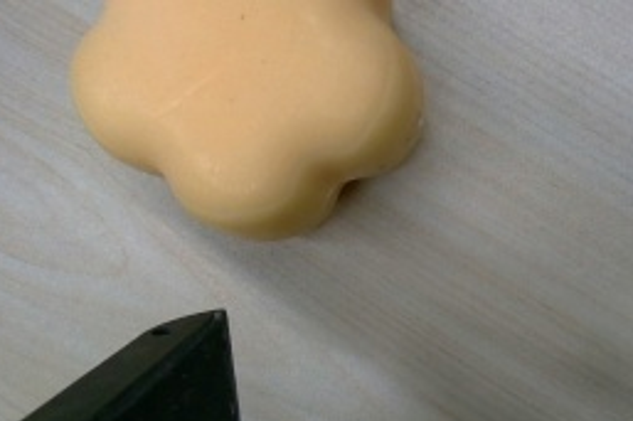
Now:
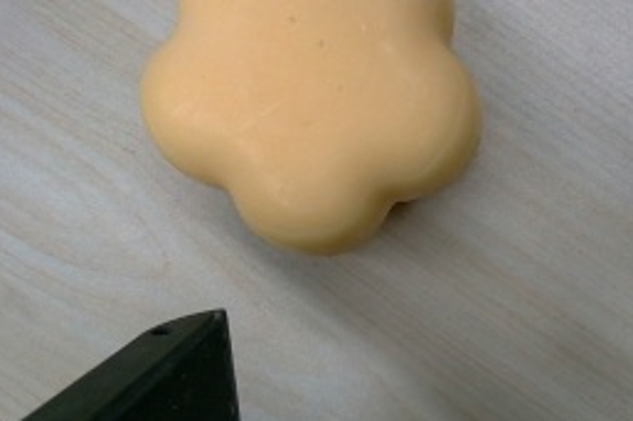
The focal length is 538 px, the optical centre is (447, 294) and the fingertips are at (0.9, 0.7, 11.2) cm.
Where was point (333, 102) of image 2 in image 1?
[258, 76]
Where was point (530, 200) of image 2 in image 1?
[487, 177]
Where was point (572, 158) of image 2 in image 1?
[529, 132]
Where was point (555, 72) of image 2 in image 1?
[507, 44]
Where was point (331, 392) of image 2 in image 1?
[294, 384]
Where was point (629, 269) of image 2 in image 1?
[594, 245]
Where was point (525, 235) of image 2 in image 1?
[484, 213]
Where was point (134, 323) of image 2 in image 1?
[97, 321]
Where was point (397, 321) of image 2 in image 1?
[357, 308]
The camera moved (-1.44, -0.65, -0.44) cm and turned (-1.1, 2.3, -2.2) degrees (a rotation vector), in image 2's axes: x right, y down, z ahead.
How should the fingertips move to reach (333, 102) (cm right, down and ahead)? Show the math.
In image 1: (258, 76)
Lens distortion: small
Without the rotation = (258, 76) rotated by (1.1, -2.3, 2.2) degrees = (241, 53)
Shift in x = 241 - 333 = -92 px
Pixels from centre = 241 - 447 = -206 px
Depth = (focal length · move right - pixels from centre · move ahead) / shift = (538 · (-1.44) - (-206) · (-0.44)) / (-92) = (-774.72 - 90.64) / (-92) = -865.36 / (-92) = 9.4 cm
Right of the camera = (x - centre x) · depth / focal length = (333 - 447) · 9.4 / 538 = -2.0 cm
Down from the camera = (y - centre y) · depth / focal length = (102 - 294) · 9.4 / 538 = -3.4 cm
Offset = (right, down, depth) - fingertips = (-2.0, -3.4, 9.4) - (0.9, 0.7, 11.2) = (-2.9, -4.1, -1.8) cm
If I closed now, would that point be between the fingertips? no
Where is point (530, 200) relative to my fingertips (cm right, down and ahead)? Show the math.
In image 1: (487, 177)
Lens distortion: small
Without the rotation = (487, 177) rotated by (1.1, -2.3, 2.2) degrees = (470, 168)
Shift in x = 470 - 530 = -60 px
Pixels from centre = 470 - 447 = 23 px
Depth = (focal length · move right - pixels from centre · move ahead) / shift = (538 · (-1.44) - 23 · (-0.44)) / (-60) = (-774.72 - (-10.12)) / (-60) = -764.6 / (-60) = 12.7 cm
Right of the camera = (x - centre x) · depth / focal length = (530 - 447) · 12.7 / 538 = 2.0 cm
Down from the camera = (y - centre y) · depth / focal length = (200 - 294) · 12.7 / 538 = -2.2 cm
Offset = (right, down, depth) - fingertips = (2.0, -2.2, 12.7) - (0.9, 0.7, 11.2) = (1.1, -2.9, 1.5) cm
If I closed now, would that point be between the fingertips? no
